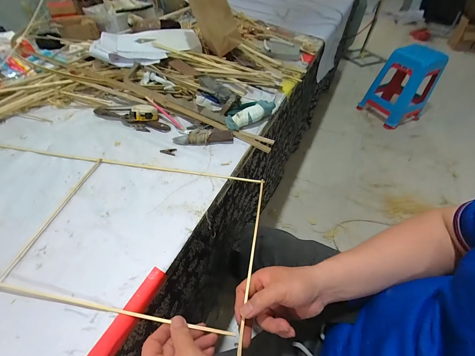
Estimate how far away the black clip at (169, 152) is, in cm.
54.4
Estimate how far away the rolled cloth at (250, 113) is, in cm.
61.1
